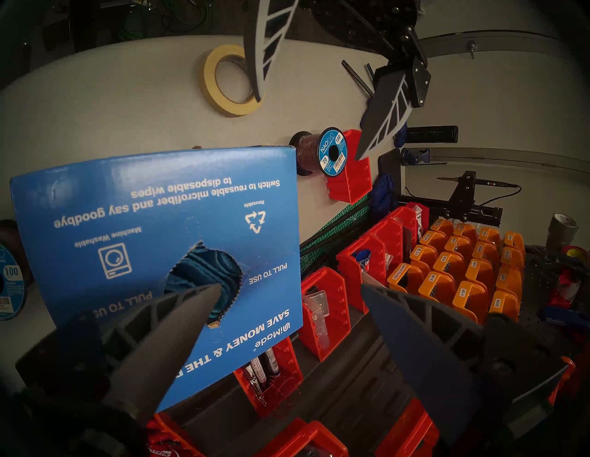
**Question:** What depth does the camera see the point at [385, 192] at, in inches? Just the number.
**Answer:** 28.3

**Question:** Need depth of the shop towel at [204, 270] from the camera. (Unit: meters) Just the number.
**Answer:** 0.148

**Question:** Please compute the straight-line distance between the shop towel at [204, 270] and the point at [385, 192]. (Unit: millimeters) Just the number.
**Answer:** 695

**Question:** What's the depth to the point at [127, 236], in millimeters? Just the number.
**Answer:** 113

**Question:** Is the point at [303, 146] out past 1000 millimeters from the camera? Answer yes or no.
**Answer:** No.

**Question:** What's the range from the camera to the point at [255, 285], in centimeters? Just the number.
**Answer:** 17.9

